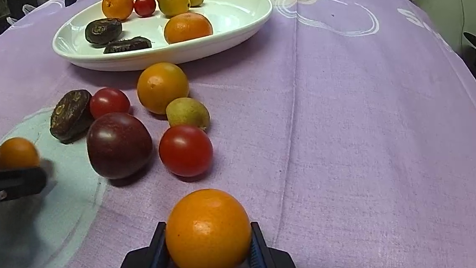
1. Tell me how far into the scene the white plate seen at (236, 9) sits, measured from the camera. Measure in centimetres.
28.3
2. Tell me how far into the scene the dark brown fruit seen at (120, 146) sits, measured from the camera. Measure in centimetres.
13.4
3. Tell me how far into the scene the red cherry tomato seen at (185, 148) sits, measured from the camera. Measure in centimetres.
13.5
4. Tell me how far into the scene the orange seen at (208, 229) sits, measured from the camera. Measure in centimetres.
9.5
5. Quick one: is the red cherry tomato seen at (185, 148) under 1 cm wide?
Nope.
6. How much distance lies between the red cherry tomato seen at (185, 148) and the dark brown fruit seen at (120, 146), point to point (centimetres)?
3.6
